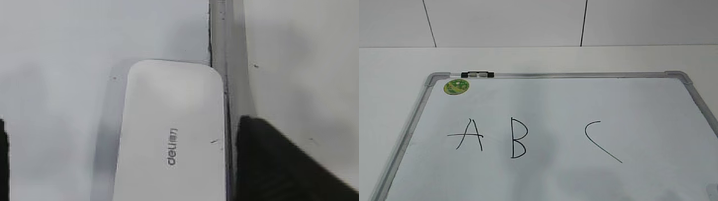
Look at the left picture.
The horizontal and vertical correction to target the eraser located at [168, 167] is 3 cm right and 10 cm down.
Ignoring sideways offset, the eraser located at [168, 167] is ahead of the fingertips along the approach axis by 12 cm.
